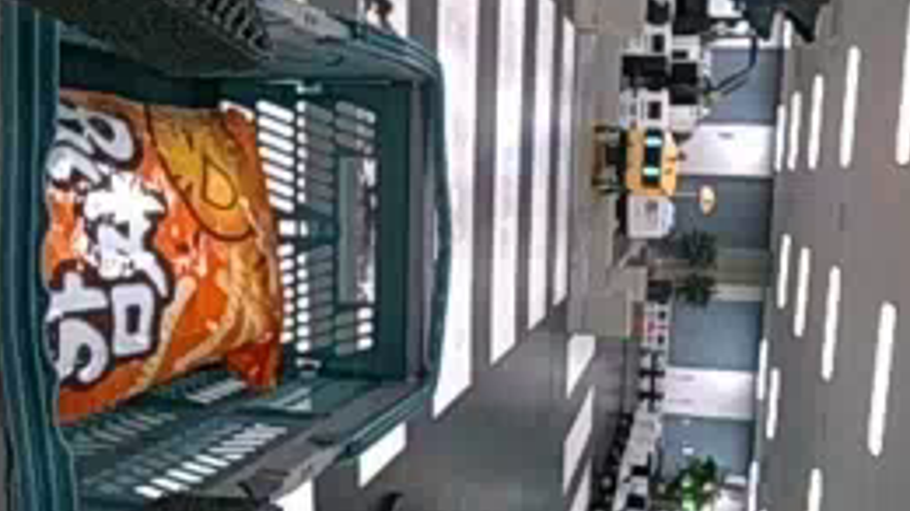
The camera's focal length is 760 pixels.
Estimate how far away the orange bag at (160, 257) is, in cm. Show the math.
Physical span ≈ 12.8 cm
Opposite edges: (152, 105), (168, 377)
Apparent span = √((168 - 152)² + (377 - 105)²) = 272 px
Distance = focal length · physical span / apparent span = 760 · 12.8 / 272 = 35.8 cm
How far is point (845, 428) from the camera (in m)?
7.27
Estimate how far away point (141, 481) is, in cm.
30.2
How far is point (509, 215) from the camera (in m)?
4.37
